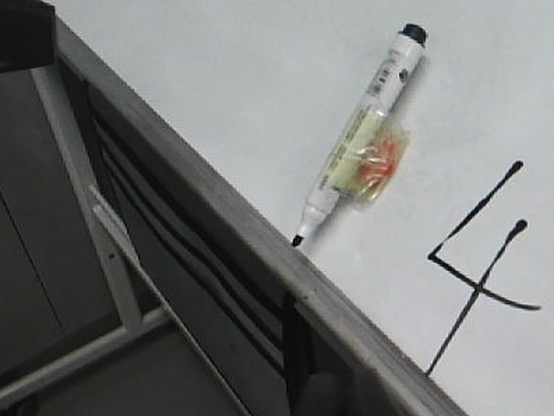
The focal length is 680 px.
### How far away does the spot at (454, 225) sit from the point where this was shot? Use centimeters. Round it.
Estimated at 33 cm.

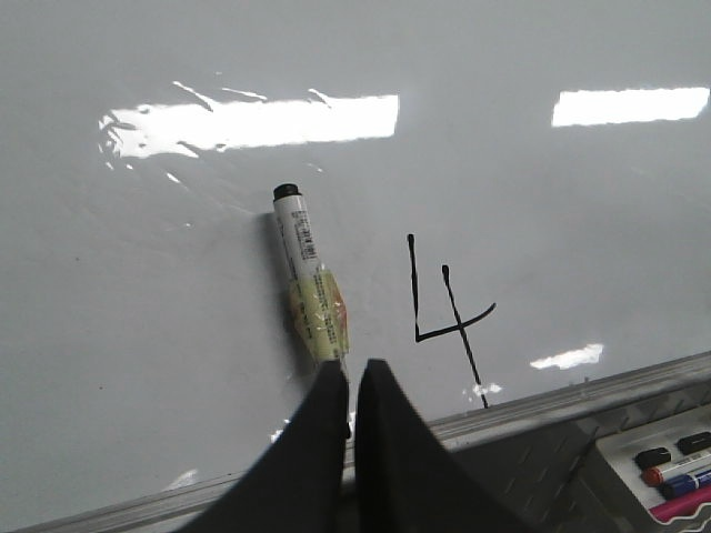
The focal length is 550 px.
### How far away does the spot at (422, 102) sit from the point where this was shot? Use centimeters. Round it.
Estimated at 34 cm.

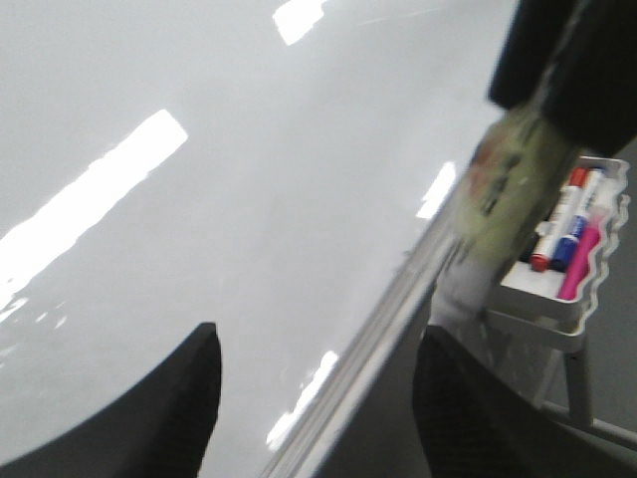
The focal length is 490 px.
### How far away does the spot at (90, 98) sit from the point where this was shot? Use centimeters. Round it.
Estimated at 25 cm.

